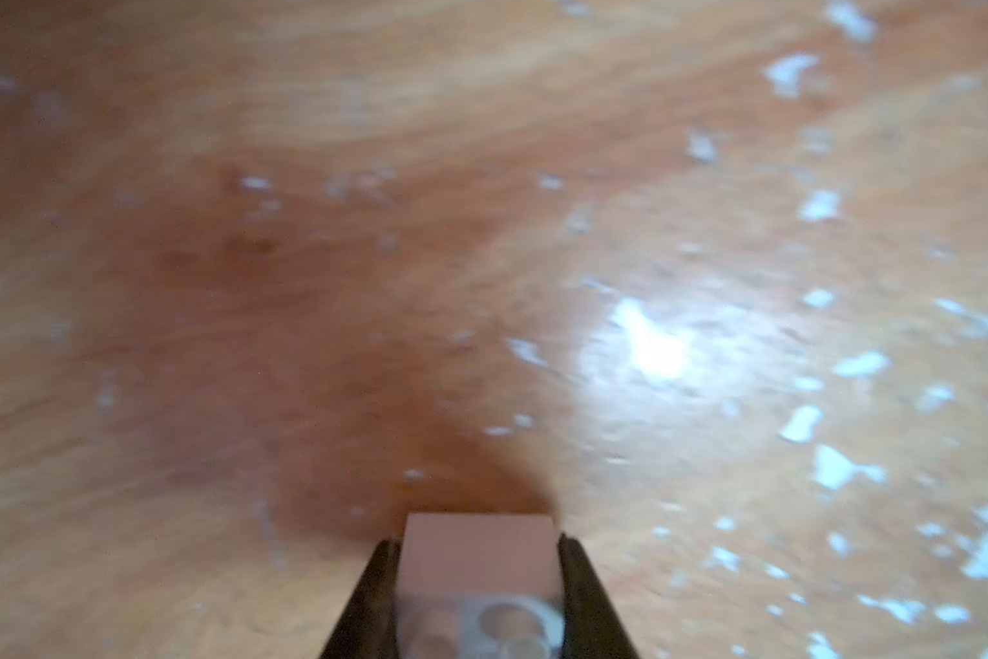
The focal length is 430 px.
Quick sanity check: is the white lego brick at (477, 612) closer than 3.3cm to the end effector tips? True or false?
True

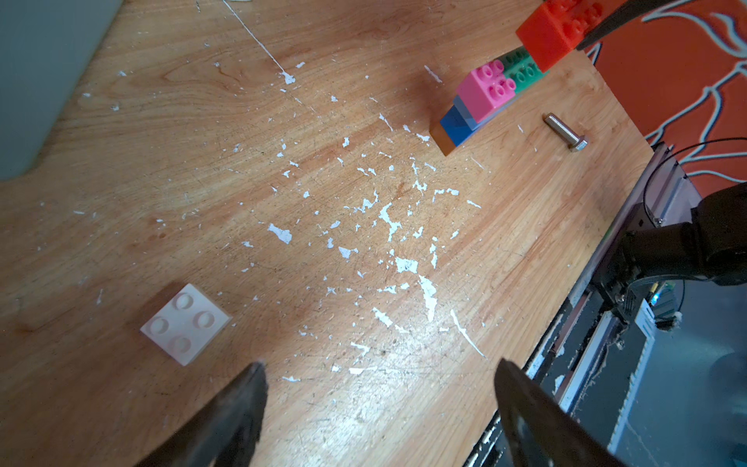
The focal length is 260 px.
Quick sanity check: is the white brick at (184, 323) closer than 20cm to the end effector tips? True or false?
True

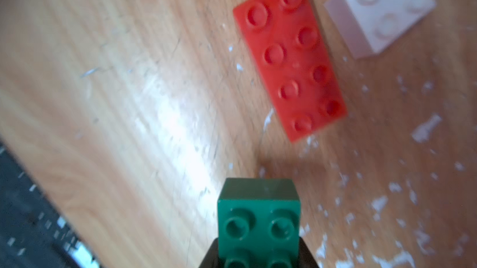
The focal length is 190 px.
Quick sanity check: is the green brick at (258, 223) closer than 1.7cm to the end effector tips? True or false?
False

